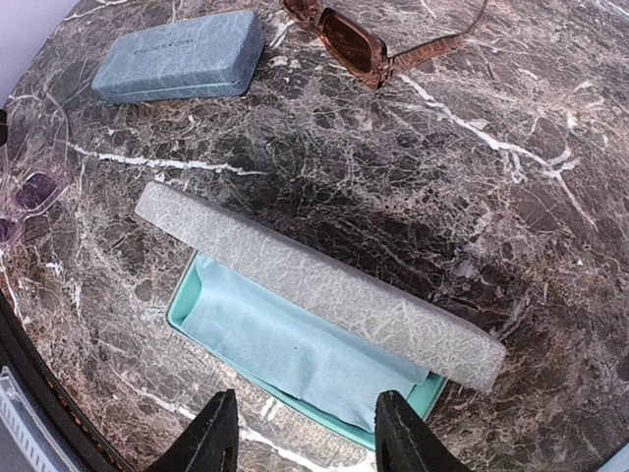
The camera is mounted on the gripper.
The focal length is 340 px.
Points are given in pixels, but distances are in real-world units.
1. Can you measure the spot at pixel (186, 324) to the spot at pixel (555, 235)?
232 millimetres.
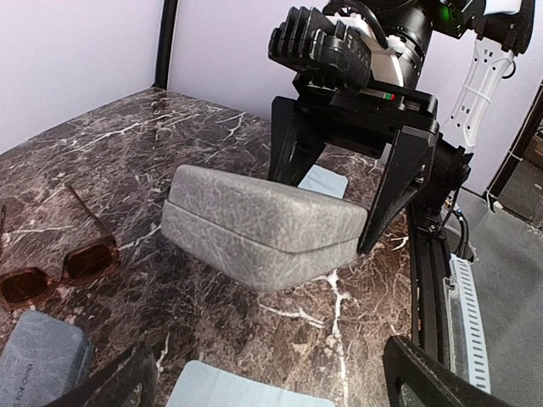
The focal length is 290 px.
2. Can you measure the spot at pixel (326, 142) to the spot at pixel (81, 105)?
610 millimetres.
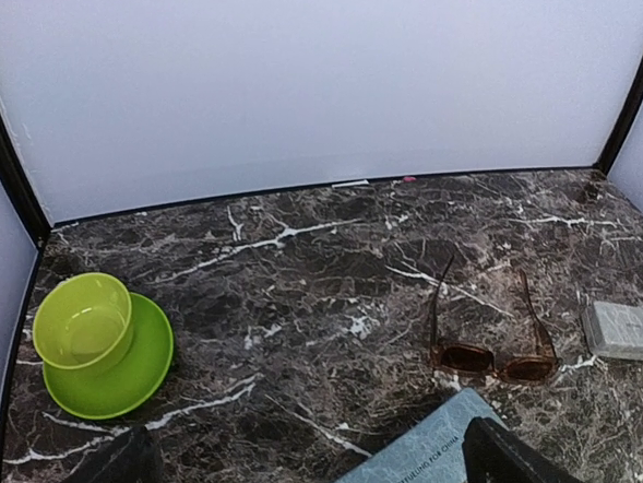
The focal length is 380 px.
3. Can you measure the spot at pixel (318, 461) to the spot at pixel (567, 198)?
626 millimetres.
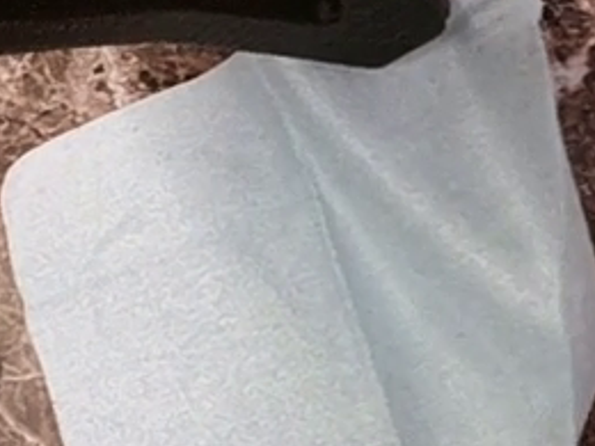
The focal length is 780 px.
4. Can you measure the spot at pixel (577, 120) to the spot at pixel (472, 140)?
29 millimetres.
